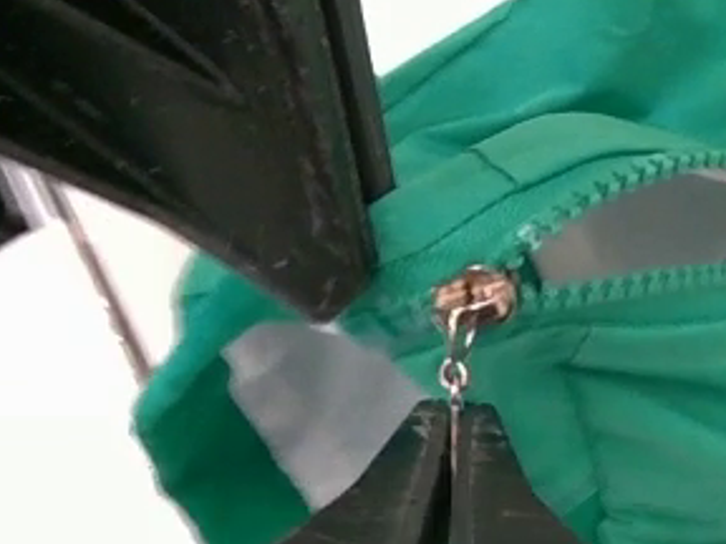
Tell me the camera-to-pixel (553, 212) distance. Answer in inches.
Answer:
approx. 5.6 inches
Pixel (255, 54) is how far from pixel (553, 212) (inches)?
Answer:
approx. 1.9 inches
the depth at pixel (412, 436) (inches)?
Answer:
approx. 4.9 inches
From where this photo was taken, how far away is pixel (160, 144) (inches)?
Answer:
approx. 5.4 inches
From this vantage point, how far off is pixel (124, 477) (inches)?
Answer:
approx. 15.4 inches
